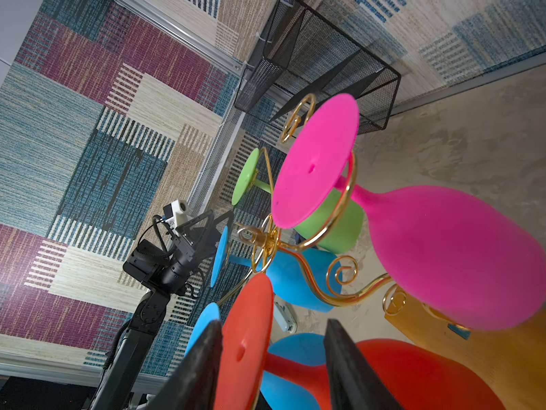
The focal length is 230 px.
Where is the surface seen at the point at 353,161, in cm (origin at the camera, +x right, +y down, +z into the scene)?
(3.7, -1.9, 10.6)

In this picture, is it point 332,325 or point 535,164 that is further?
point 535,164

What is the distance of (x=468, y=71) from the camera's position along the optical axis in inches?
18.16

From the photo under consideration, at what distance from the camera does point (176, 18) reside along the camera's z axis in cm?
67.7

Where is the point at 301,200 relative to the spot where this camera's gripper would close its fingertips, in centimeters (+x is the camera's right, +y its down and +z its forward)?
(1.4, -5.2, 2.8)

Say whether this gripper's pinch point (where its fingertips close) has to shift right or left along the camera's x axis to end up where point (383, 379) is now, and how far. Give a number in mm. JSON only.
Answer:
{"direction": "right", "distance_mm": 56}

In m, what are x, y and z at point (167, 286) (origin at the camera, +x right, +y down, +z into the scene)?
(-0.230, 0.165, 0.503)

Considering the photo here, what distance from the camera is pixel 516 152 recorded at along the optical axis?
34.2 cm

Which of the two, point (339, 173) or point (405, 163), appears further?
point (405, 163)

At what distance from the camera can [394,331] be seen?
0.411 m

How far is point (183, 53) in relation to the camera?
0.739 m

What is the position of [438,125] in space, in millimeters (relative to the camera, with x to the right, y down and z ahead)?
(347, -155, 479)

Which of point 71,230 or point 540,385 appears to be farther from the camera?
point 71,230

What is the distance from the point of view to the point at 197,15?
0.629 metres

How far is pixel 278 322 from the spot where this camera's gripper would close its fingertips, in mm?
647

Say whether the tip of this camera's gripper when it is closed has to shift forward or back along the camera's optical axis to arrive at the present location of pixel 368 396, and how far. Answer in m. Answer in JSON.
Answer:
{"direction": "back", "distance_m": 0.035}

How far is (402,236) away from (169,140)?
768 millimetres

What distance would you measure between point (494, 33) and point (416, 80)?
0.510 feet

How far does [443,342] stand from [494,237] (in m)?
0.269

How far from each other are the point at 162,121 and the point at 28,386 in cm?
87.0

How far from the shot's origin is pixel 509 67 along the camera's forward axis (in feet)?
1.329

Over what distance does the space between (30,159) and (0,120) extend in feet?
0.347

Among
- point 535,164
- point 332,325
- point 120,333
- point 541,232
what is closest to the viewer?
point 332,325

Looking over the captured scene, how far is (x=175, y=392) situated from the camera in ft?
0.205

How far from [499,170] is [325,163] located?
399mm

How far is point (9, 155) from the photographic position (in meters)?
0.618

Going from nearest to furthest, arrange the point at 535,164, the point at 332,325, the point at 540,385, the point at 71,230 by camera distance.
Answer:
the point at 332,325 < the point at 540,385 < the point at 535,164 < the point at 71,230
